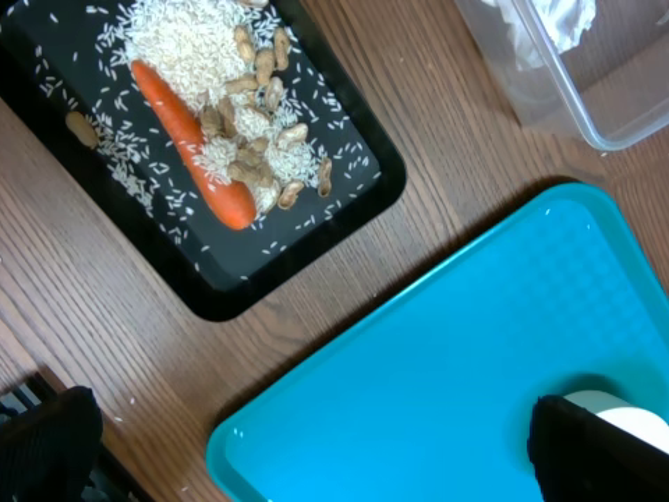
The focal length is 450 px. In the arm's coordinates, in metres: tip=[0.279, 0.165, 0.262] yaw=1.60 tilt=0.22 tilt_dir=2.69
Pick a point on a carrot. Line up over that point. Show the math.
Carrot: at (229, 197)
Going straight down, the gripper lands at: (280, 208)
Error right in the image: about -0.037 m
Error up in the image: about 0.012 m
Image right, in the arm's axes = (cos(yaw), sin(yaw)) = (cos(1.60), sin(1.60)) = (-0.029, 1.000)
Image up, in the arm's axes = (-sin(yaw), cos(yaw)) = (-1.000, -0.029)
Move = error right * image right + error up * image up = -0.037 * (-0.029, 1.000) + 0.012 * (-1.000, -0.029) = (-0.011, -0.037) m
New position = tip + move = (0.279, 0.165) + (-0.011, -0.037) = (0.268, 0.128) m
Length of the move = sqrt((-0.011)^2 + (-0.037)^2) = 0.039 m
Lined up to begin with (within 0.02 m)? 0.039 >= 0.02, so no
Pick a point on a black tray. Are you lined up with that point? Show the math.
Black tray: at (220, 278)
Going straight down, the gripper lands at: (280, 208)
Error right in the image: about -0.049 m
Error up in the image: about -0.057 m
Image right, in the arm's axes = (cos(yaw), sin(yaw)) = (cos(1.60), sin(1.60)) = (-0.029, 1.000)
Image up, in the arm's axes = (-sin(yaw), cos(yaw)) = (-1.000, -0.029)
Move = error right * image right + error up * image up = -0.049 * (-0.029, 1.000) + (-0.057) * (-1.000, -0.029) = (0.058, -0.047) m
New position = tip + move = (0.279, 0.165) + (0.058, -0.047) = (0.337, 0.118) m
Length of the move = sqrt(0.058^2 + (-0.047)^2) = 0.075 m
Lined up (within 0.02 m)? 0.075 >= 0.02, so no
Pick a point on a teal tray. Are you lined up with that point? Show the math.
Teal tray: at (540, 318)
Going straight down, the gripper lands at: (280, 208)
Error right in the image: about 0.228 m
Error up in the image: about -0.100 m
Image right, in the arm's axes = (cos(yaw), sin(yaw)) = (cos(1.60), sin(1.60)) = (-0.029, 1.000)
Image up, in the arm's axes = (-sin(yaw), cos(yaw)) = (-1.000, -0.029)
Move = error right * image right + error up * image up = 0.228 * (-0.029, 1.000) + (-0.100) * (-1.000, -0.029) = (0.093, 0.231) m
New position = tip + move = (0.279, 0.165) + (0.093, 0.231) = (0.372, 0.396) m
Length of the move = sqrt(0.093^2 + 0.231^2) = 0.249 m
Lined up (within 0.02 m)? 0.249 >= 0.02, so no
